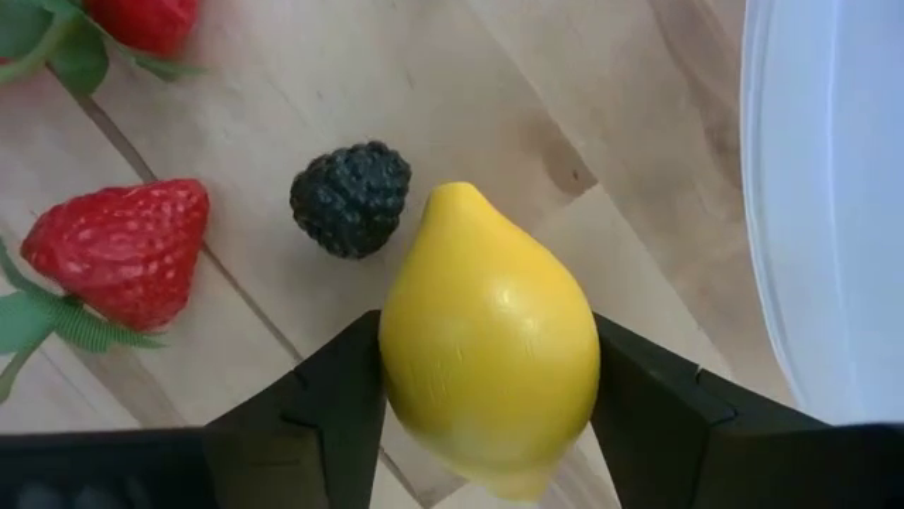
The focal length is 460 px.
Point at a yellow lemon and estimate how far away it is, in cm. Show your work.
Pixel: (488, 327)
Edges: (394, 284), (590, 409)
Span in the image = √((590 - 394)² + (409 - 284)²) = 232 px
Physical span ≈ 4.4 cm
Depth = focal length × physical span / span in the image = 460 × 4.4 / 232 = 8.7 cm
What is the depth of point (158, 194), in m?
0.097
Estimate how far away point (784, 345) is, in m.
0.109
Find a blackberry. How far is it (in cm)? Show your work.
Pixel: (349, 190)
Edges: (313, 237), (398, 152)
Span in the image = √((398 - 313)² + (237 - 152)²) = 120 px
Physical span ≈ 2.7 cm
Depth = focal length × physical span / span in the image = 460 × 2.7 / 120 = 10.3 cm
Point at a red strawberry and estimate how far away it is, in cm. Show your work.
Pixel: (110, 242)
Edges: (85, 301), (166, 181)
Span in the image = √((166 - 85)² + (301 - 181)²) = 145 px
Physical span ≈ 3.0 cm
Depth = focal length × physical span / span in the image = 460 × 3.0 / 145 = 9.5 cm
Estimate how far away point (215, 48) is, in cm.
10.7
